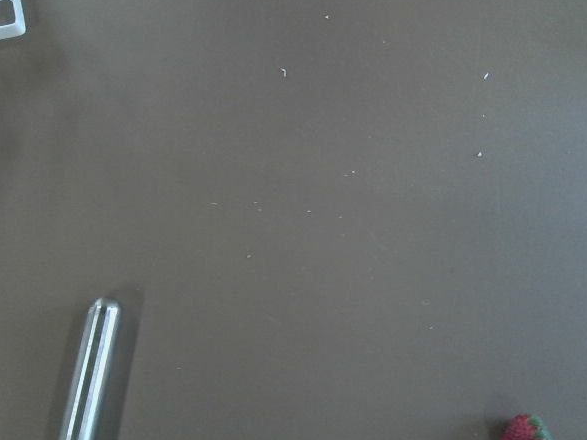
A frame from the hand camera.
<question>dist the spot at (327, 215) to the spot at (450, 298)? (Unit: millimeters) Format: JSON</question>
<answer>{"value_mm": 117}</answer>
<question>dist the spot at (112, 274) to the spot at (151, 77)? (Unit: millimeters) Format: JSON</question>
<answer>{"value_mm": 159}</answer>
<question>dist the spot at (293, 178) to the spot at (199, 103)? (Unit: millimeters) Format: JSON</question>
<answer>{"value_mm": 97}</answer>
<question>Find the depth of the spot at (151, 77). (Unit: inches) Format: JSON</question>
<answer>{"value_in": 14.7}</answer>
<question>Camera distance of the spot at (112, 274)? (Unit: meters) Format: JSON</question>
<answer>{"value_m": 0.345}</answer>
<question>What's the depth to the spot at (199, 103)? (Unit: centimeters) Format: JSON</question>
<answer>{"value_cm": 37.4}</answer>
